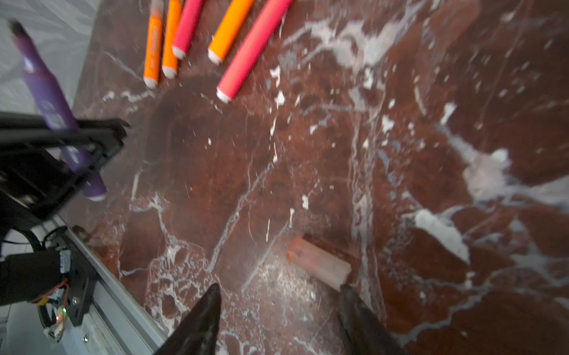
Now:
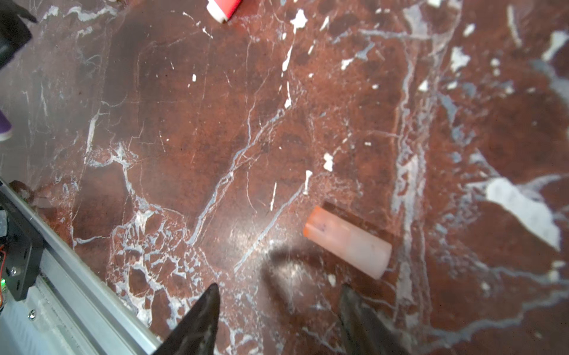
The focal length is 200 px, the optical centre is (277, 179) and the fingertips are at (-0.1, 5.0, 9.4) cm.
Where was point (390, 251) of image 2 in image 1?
[350, 269]
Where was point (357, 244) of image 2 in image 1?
[324, 265]
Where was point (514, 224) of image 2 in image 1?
[436, 245]
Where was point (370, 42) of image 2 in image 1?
[328, 113]
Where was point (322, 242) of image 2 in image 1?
[301, 265]
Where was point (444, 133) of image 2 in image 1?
[382, 177]
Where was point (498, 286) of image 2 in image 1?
[431, 294]
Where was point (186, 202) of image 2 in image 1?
[205, 237]
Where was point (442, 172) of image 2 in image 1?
[383, 206]
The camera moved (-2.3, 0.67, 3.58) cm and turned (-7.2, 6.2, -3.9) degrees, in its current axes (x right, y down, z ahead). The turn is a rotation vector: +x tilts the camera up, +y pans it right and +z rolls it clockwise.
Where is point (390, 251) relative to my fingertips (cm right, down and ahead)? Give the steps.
Match in image 1: (350, 269)
Lens distortion: small
With the camera's turn undone = (350, 269) rotated by (7.2, -6.2, 3.9) degrees = (319, 242)
Disparity in x = 319 - 390 = -71 px
Pixels from centre = 319 - 277 = 42 px
Depth = (focal length * move right - pixels from centre * move ahead) / disparity = (200 * (-2.3) - 42 * 3.58) / (-71) = (-460 - 150.36) / (-71) = -610.36 / (-71) = 8.6 cm
Right of the camera ≈ 4.9 cm
Down from the camera ≈ 2.9 cm
From the fingertips = (right, down, depth) - fingertips = (4.9, 2.9, 8.6) - (-0.1, 5.0, 9.4) = (5.0, -2.1, -0.8) cm
Would closing now pinch that exact spot? no
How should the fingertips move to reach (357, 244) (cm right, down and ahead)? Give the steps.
Match in image 1: (324, 265)
Lens distortion: small
With the camera's turn undone = (324, 265) rotated by (7.2, -6.2, 3.9) degrees = (295, 237)
Disparity in x = 295 - 357 = -62 px
Pixels from centre = 295 - 277 = 18 px
Depth = (focal length * move right - pixels from centre * move ahead) / disparity = (200 * (-2.3) - 18 * 3.58) / (-62) = (-460 - 64.44) / (-62) = -524.44 / (-62) = 8.5 cm
Right of the camera = (x - centre x) * depth / focal length = (357 - 277) * 8.5 / 200 = 3.4 cm
Down from the camera = (y - centre y) * depth / focal length = (244 - 179) * 8.5 / 200 = 2.8 cm
From the fingertips = (right, down, depth) - fingertips = (3.4, 2.8, 8.5) - (-0.1, 5.0, 9.4) = (3.5, -2.2, -0.9) cm
Would closing now pinch that exact spot? no
